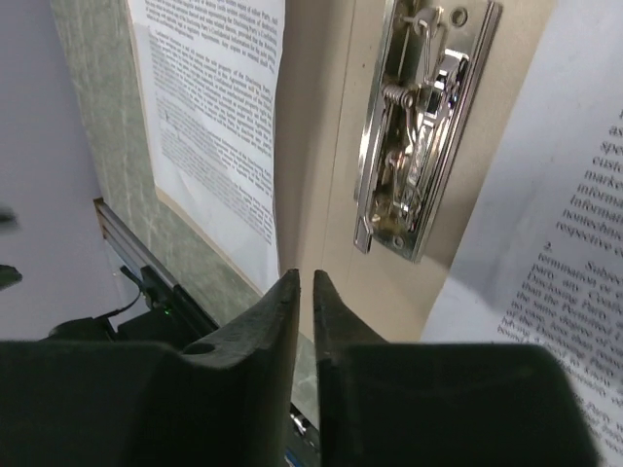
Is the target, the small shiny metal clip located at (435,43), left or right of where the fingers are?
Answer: right
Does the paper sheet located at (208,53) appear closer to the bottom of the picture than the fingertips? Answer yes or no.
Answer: no
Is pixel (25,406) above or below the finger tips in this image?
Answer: below
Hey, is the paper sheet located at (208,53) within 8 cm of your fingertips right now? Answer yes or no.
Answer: no
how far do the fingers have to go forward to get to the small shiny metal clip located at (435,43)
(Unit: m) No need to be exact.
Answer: 0.05 m
